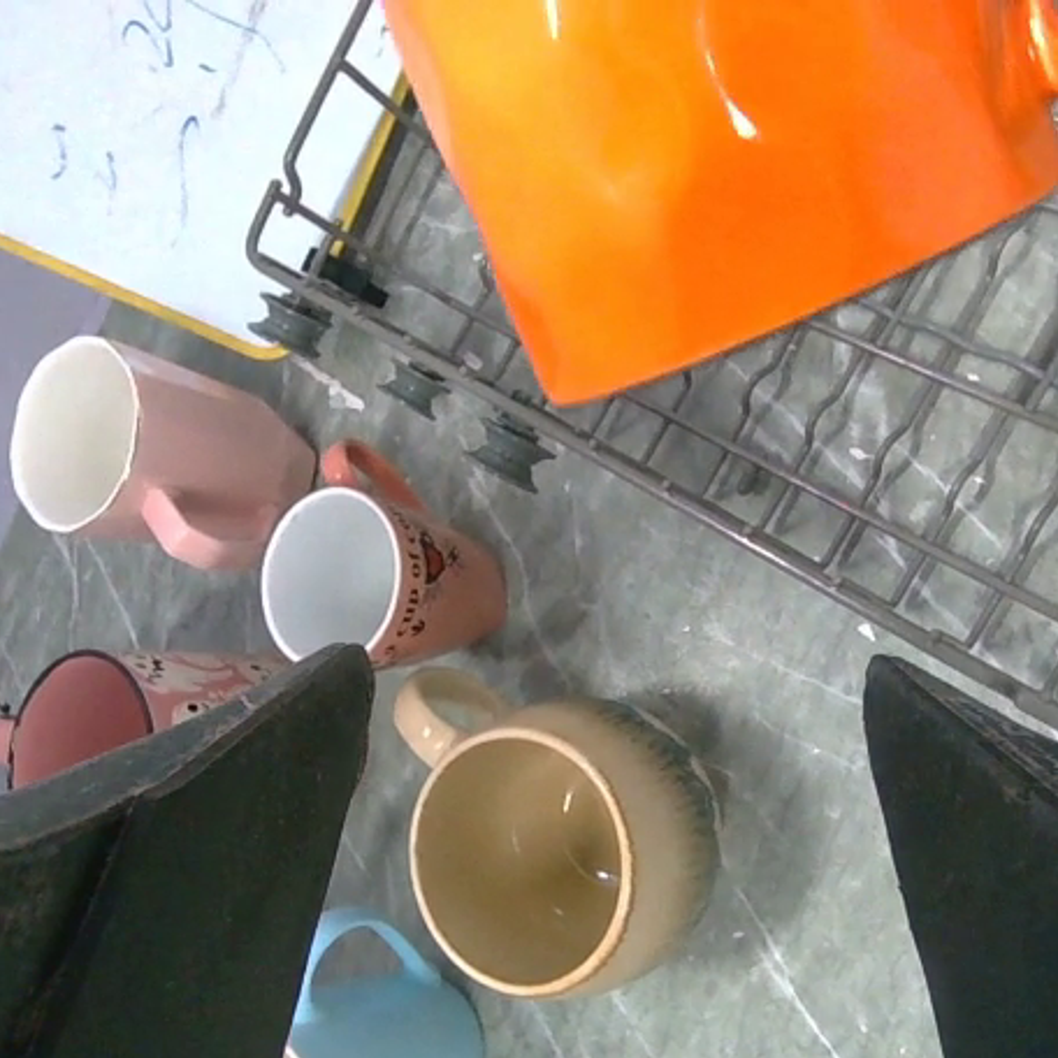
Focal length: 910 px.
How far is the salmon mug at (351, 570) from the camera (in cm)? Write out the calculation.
Actual span ≈ 7.9 cm
Edge pixels: (289, 515), (441, 651)
Span in the image = √((441 - 289)² + (651 - 515)²) = 204 px
Depth = focal length × actual span / span in the image = 910 × 7.9 / 204 = 35.2 cm
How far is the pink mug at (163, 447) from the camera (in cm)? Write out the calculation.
Actual span ≈ 7.5 cm
Edge pixels: (141, 539), (182, 370)
Span in the image = √((182 - 141)² + (539 - 370)²) = 174 px
Depth = focal length × actual span / span in the image = 910 × 7.5 / 174 = 39.2 cm
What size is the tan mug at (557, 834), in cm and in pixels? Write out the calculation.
Actual span ≈ 10.3 cm
Edge pixels: (411, 834), (715, 834)
Span in the image = 715 - 411 = 304 px
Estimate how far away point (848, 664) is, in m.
0.339
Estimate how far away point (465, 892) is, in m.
0.317
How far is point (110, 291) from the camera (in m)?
0.432
